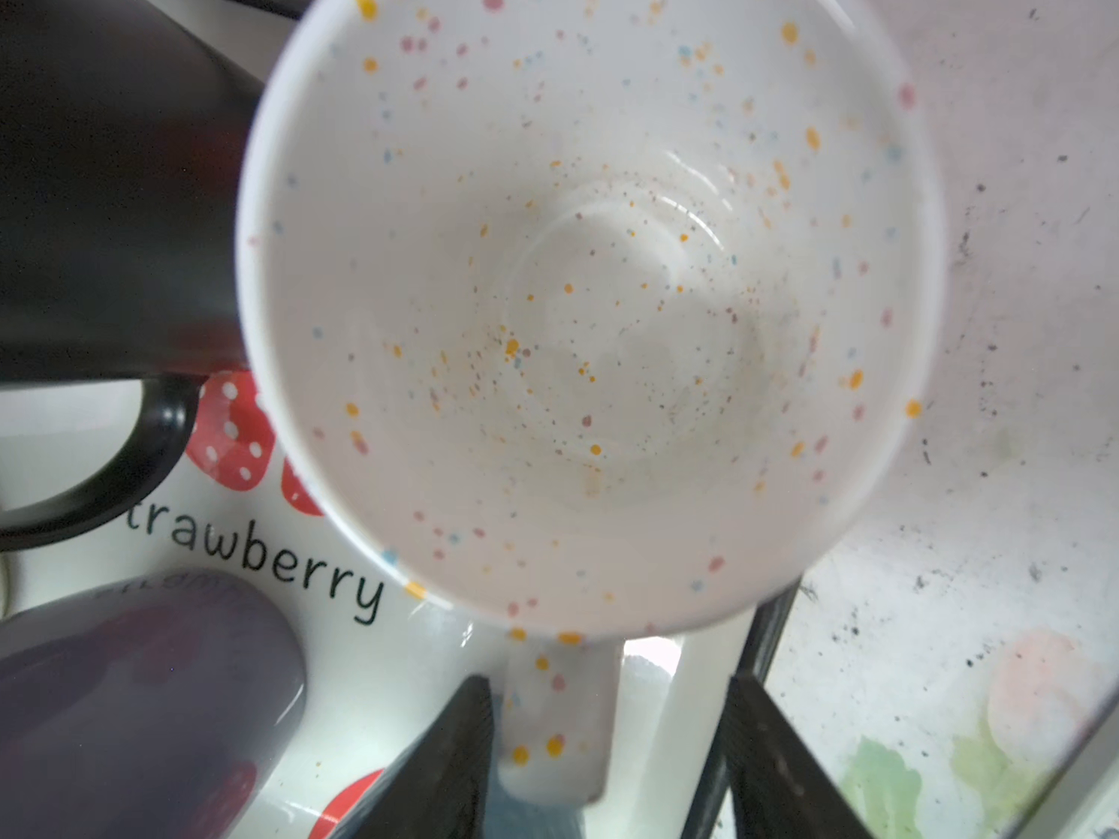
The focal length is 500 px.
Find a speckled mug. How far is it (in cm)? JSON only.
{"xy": [681, 349], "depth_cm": 14.7}
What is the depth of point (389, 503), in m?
0.074
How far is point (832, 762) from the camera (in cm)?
17.0
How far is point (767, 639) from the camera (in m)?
0.152
